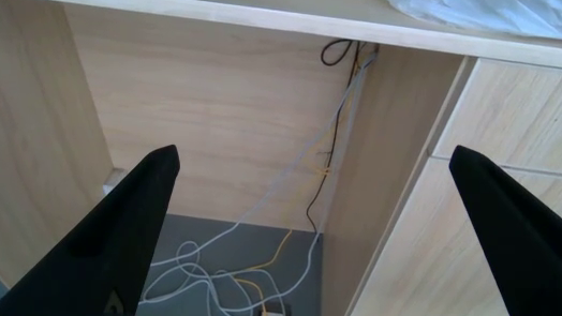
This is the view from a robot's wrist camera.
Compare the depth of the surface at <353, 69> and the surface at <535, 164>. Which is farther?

That's the surface at <353, 69>.

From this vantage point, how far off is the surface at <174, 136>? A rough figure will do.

The camera is 1083 millimetres from the surface at <174, 136>.

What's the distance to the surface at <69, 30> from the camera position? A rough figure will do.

It's roughly 890 millimetres from the lens.

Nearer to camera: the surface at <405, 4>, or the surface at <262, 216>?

The surface at <405, 4>, it seems.

